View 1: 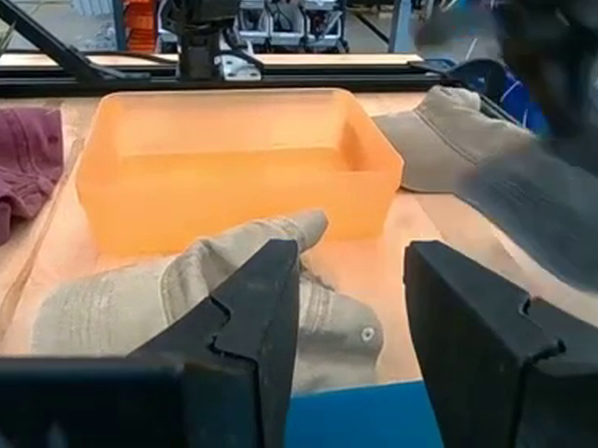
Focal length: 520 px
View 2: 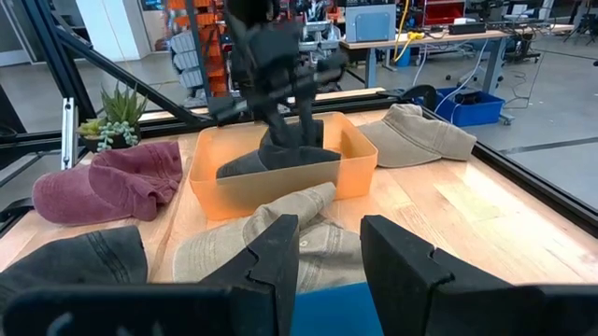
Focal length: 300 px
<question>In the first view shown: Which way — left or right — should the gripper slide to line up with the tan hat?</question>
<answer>left</answer>
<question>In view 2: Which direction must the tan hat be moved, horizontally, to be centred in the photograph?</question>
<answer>left</answer>
